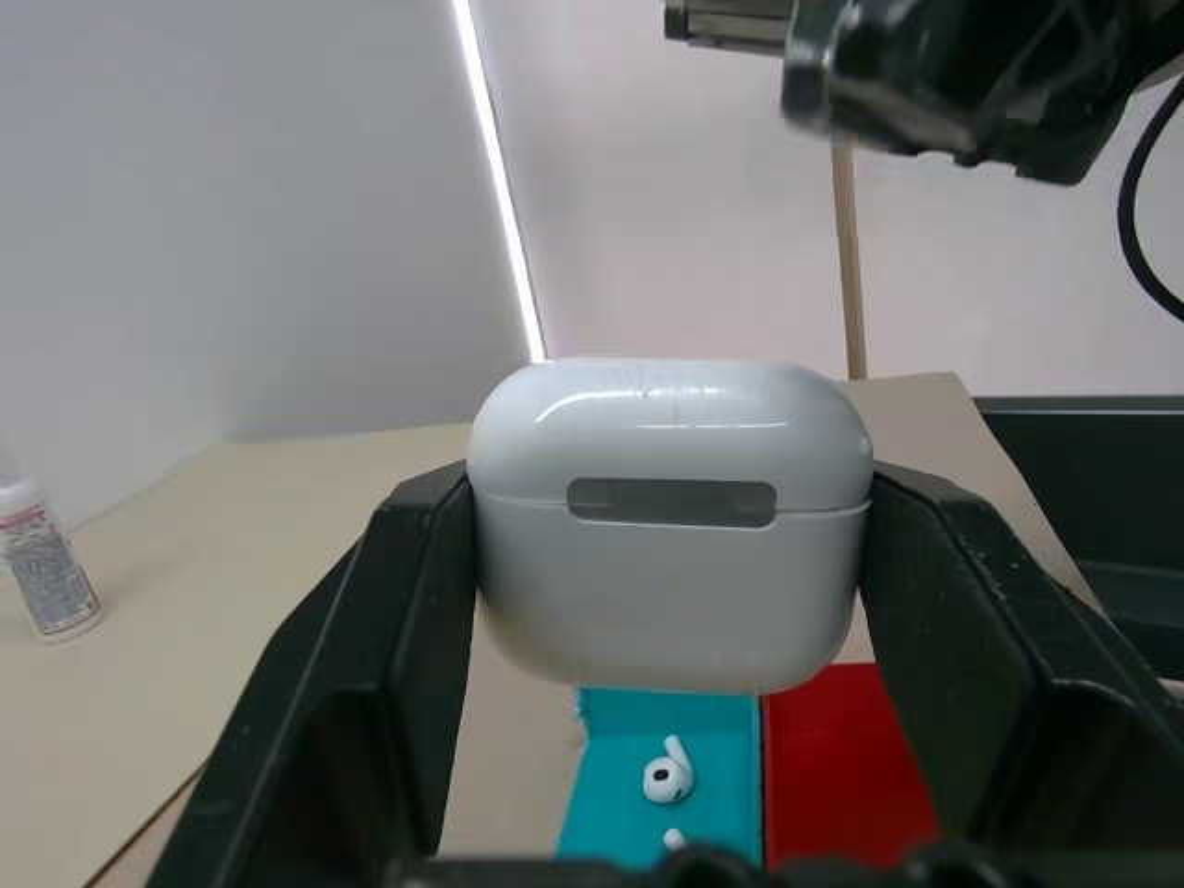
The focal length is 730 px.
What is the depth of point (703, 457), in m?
0.08
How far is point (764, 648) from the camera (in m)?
0.09
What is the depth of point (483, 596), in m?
0.09
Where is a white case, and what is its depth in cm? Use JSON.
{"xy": [670, 518], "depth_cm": 8.6}
